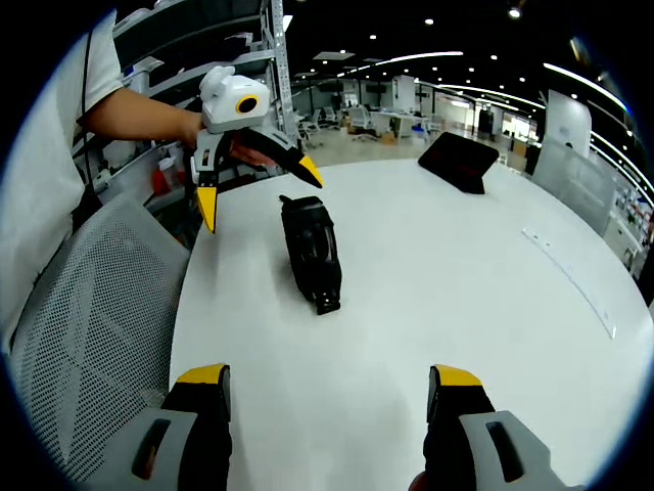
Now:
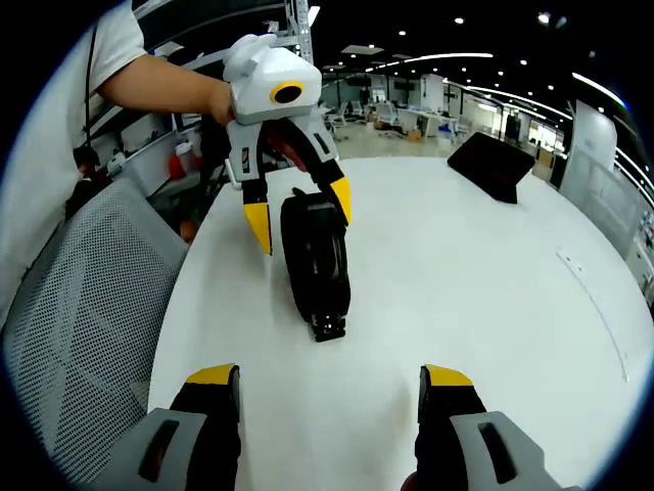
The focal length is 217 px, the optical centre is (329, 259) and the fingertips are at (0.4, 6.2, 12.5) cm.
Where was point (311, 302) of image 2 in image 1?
[311, 282]
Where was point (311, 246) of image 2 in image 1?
[311, 233]
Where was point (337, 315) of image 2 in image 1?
[332, 291]
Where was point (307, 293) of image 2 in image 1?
[306, 274]
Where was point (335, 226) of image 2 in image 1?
[326, 221]
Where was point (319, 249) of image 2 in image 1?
[316, 237]
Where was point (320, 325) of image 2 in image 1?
[319, 300]
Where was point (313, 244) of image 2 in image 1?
[312, 232]
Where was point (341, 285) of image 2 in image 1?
[334, 266]
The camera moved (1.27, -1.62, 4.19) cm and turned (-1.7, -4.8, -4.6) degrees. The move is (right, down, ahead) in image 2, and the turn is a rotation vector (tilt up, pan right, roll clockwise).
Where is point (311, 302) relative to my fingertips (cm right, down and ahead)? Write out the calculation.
Same point in image 1: (311, 282)
Lens distortion: small
Corrected for the turn = (311, 282) rotated by (1.7, 4.8, 4.6) degrees = (328, 275)
Parallax in y = 275 − 302 = -27 px
Pixels from centre = 275 − 259 = 16 px
Depth = (focal length × move down − pixels from centre × move ahead) ÷ parallax = (217 × (-1.62) − 16 × 4.19) ÷ (-27) = (-351.54 − 67.04) ÷ (-27) = -418.58 ÷ (-27) = 15.5 cm
Right of the camera = (x − centre x) × depth ÷ focal length = (311 − 329) × 15.5 ÷ 217 = -1.3 cm
Down from the camera = (y − centre y) × depth ÷ focal length = (302 − 259) × 15.5 ÷ 217 = 3.1 cm
Offset = (right, down, depth) − fingertips = (-1.3, 3.1, 15.5) − (0.4, 6.2, 12.5) = (-1.7, -3.1, 3.0) cm
Would closing now pinch that exact spot? no
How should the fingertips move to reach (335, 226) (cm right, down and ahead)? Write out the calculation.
Same point in image 1: (326, 221)
Lens distortion: small
Corrected for the turn = (326, 221) rotated by (1.7, 4.8, 4.6) degrees = (348, 215)
Parallax in x = 348 − 335 = 13 px
Pixels from centre = 348 − 329 = 19 px
Depth = (focal length × move right − pixels from centre × move ahead) ÷ parallax = (217 × 1.27 − 19 × 4.19) ÷ 13 = (275.59 − 79.61) ÷ 13 = 195.98 ÷ 13 = 15.1 cm
Right of the camera = (x − centre x) × depth ÷ focal length = (335 − 329) × 15.1 ÷ 217 = 0.4 cm
Down from the camera = (y − centre y) × depth ÷ focal length = (226 − 259) × 15.1 ÷ 217 = -2.3 cm
Offset = (right, down, depth) − fingertips = (0.4, -2.3, 15.1) − (0.4, 6.2, 12.5) = (0.0, -8.5, 2.6) cm
Would closing now pinch that exact spot? no
